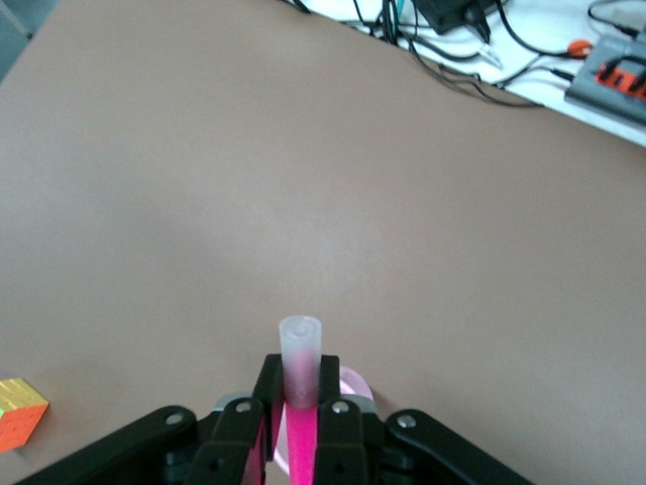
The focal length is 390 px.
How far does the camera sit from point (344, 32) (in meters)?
0.510

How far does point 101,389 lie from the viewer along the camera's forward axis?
1.591ft

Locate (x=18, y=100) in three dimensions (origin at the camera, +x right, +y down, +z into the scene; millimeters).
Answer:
(-479, -228, 606)

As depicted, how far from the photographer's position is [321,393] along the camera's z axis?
0.431ft

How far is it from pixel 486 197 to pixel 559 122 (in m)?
0.117

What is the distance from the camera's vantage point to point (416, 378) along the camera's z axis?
16.21 inches

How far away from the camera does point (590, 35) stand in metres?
0.450

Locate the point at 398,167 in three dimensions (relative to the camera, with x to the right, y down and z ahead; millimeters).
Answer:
(85, -93, 460)

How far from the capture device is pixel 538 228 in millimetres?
415

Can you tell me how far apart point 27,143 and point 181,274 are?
1.120 ft

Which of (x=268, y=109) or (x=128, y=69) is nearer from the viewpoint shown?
(x=268, y=109)

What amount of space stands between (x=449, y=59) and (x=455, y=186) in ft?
0.551

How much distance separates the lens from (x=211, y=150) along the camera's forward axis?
517 millimetres

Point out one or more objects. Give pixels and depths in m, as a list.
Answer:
- coloured cube (20, 410): 0.463 m
- pink marker (301, 399): 0.154 m

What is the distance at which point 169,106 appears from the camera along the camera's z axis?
21.47 inches

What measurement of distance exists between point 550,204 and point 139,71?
0.575 metres

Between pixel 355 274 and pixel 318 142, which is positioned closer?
pixel 355 274

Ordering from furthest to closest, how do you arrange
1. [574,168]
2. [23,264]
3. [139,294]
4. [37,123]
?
[37,123]
[23,264]
[139,294]
[574,168]
